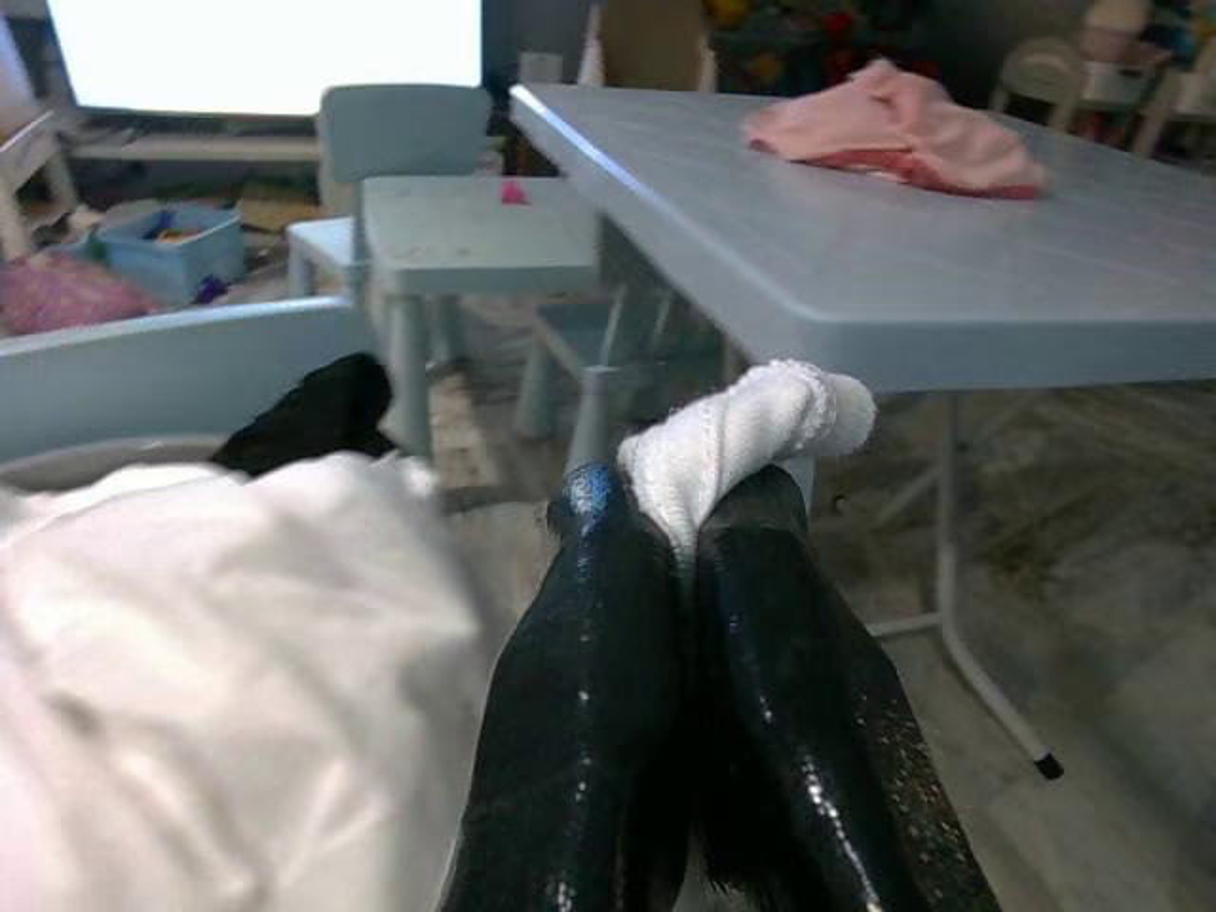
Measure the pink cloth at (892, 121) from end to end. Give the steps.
Actual size ~ 22.0 cm
Opposite edges: (786, 100), (1024, 149)
Size in the image = sqrt((1024 - 786)**2 + (149 - 100)**2) = 243 px
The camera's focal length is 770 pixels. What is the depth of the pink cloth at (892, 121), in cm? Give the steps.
Distance = focal length * actual size / size in the image = 770 * 22.0 / 243 = 69.7 cm
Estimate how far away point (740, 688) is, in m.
0.06
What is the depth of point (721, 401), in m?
0.09
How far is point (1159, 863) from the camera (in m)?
0.93
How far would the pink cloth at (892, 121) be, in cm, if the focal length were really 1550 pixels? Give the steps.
Distance = focal length * actual size / size in the image = 1550 * 22.0 / 243 = 140.3 cm
